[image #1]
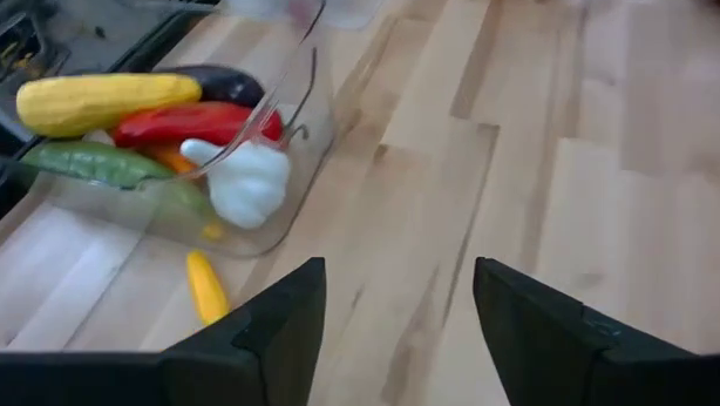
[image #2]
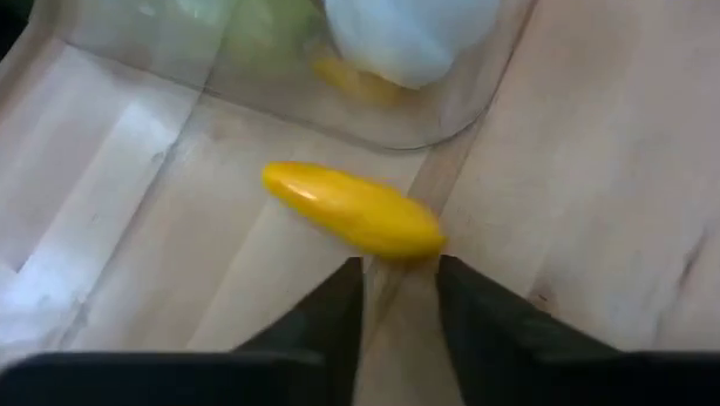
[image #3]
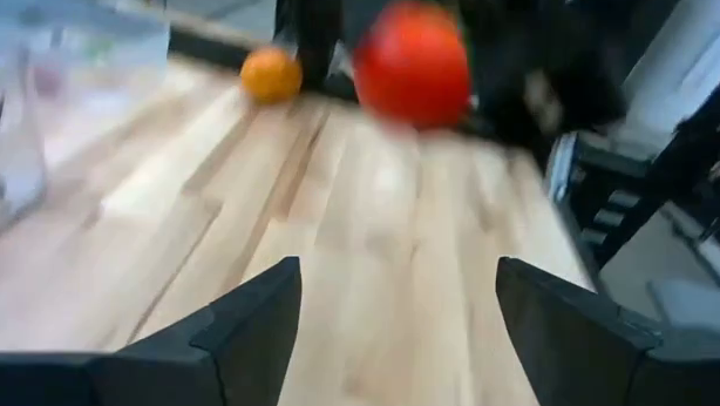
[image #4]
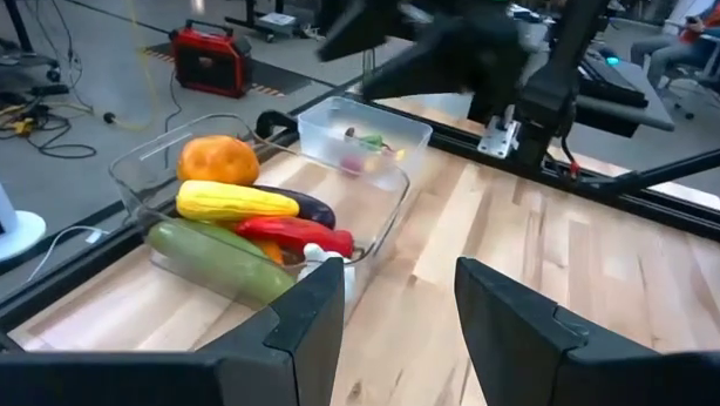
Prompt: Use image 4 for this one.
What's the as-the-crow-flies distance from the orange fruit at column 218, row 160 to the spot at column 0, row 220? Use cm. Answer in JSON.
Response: {"result_cm": 158.4}

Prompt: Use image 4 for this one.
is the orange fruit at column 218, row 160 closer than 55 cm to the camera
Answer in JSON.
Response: {"result": true}

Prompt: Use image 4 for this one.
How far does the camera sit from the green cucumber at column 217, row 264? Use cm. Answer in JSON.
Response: {"result_cm": 36.5}

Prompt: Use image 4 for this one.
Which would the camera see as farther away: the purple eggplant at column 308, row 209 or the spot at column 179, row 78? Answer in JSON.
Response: {"result": "spot at column 179, row 78"}

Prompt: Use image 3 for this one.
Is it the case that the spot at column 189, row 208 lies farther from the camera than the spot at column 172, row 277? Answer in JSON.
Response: {"result": true}

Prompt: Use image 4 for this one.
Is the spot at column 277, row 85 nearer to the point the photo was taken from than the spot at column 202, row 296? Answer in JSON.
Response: {"result": false}

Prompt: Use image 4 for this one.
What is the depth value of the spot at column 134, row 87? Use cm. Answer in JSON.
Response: {"result_cm": 284.9}

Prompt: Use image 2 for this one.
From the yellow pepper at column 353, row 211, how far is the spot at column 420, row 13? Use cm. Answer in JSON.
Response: {"result_cm": 5.4}

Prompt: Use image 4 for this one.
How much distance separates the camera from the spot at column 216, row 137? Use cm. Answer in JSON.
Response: {"result_cm": 42.5}

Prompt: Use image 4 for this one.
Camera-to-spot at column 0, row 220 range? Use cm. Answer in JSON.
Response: {"result_cm": 143.9}

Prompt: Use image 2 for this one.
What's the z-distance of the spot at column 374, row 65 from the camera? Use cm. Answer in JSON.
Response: {"result_cm": 11.0}

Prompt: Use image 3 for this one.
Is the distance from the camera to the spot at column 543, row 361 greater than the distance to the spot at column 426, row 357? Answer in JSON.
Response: {"result": false}

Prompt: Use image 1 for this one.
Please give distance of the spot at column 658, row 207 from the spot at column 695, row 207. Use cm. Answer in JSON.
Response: {"result_cm": 2.3}

